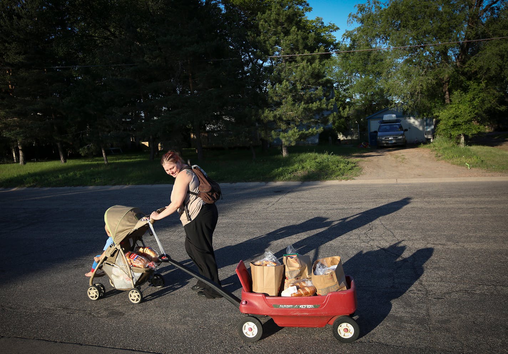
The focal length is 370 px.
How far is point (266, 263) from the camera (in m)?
3.94
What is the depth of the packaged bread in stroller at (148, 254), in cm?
502.3
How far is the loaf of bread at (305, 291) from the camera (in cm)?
376.8
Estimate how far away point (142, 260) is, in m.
4.86
